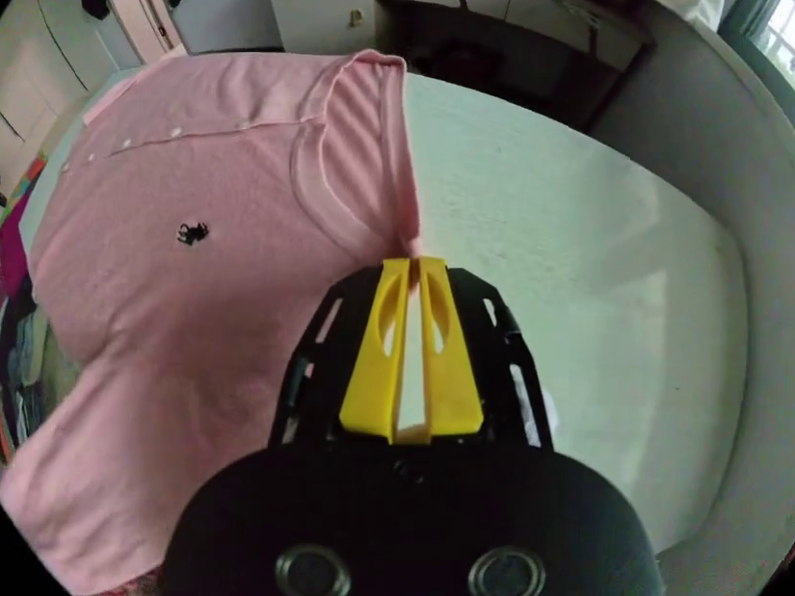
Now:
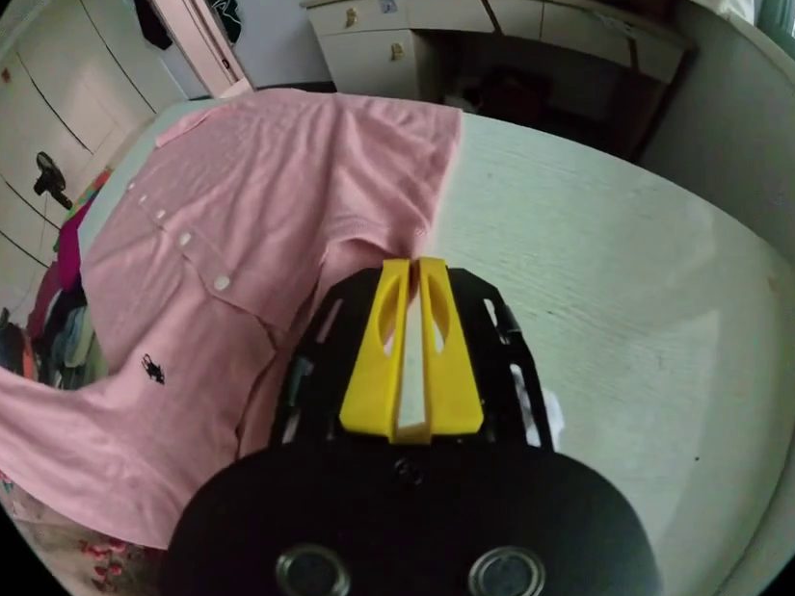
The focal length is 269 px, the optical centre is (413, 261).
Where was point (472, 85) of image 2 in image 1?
[424, 54]
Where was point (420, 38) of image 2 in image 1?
[381, 6]
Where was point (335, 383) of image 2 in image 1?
on the gripper
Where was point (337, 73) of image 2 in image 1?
[288, 38]
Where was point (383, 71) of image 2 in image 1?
[339, 37]
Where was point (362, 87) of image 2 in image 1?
[314, 53]
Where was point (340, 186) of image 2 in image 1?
moved
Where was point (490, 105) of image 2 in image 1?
[443, 77]
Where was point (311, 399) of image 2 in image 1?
on the gripper
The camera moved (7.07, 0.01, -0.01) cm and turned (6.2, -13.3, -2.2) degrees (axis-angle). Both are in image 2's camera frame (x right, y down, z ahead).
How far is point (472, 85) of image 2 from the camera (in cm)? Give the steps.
In image 1: (424, 54)
Lens distortion: too large to triangulate
Estimated depth ~ 130.2 cm
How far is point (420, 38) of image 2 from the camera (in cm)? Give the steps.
In image 1: (381, 6)
Lens distortion: too large to triangulate
Estimated depth ~ 83.9 cm
